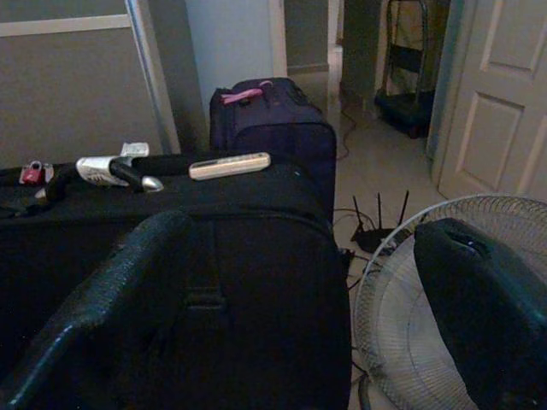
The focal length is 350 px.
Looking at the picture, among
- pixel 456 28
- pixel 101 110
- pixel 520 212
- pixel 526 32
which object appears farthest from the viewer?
pixel 456 28

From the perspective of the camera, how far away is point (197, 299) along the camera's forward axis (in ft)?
1.53

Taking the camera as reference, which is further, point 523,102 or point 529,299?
point 523,102

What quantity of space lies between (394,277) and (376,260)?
0.125 ft

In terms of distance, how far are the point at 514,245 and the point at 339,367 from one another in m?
0.34

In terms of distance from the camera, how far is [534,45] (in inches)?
38.25

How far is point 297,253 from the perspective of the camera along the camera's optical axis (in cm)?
45.4

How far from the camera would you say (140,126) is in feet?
2.35

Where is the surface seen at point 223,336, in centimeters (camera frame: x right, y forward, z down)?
(-7.6, 50.2, 19.1)

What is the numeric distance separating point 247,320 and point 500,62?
3.682ft

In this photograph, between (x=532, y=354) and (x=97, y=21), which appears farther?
(x=97, y=21)

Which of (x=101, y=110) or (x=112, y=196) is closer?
(x=112, y=196)

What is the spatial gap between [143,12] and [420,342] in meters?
0.74

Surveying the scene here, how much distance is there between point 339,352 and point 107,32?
69.1 centimetres

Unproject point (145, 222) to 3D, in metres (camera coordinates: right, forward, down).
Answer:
(-0.033, 0.087, 0.004)

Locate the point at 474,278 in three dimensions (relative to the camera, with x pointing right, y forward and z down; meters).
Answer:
(0.042, 0.073, 0.015)

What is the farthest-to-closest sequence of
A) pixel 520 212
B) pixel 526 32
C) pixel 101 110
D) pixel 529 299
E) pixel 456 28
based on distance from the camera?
1. pixel 456 28
2. pixel 526 32
3. pixel 101 110
4. pixel 520 212
5. pixel 529 299

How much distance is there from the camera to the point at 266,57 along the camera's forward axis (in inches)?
44.81

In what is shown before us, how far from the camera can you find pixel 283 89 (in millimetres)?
826

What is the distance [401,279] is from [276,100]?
42.9 centimetres

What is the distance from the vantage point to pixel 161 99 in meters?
0.69

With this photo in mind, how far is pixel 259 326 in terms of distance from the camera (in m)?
0.50

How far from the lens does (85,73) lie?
0.66 metres
